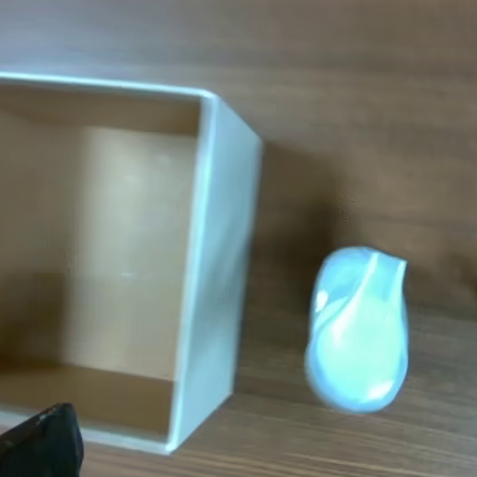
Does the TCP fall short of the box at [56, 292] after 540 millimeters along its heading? No.
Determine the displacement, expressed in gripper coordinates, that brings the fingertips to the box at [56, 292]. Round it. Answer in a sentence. Measured from the fingertips in the end effector's frame, the box at [56, 292] lies 19 centimeters to the left, 10 centimeters down and 24 centimeters forward.
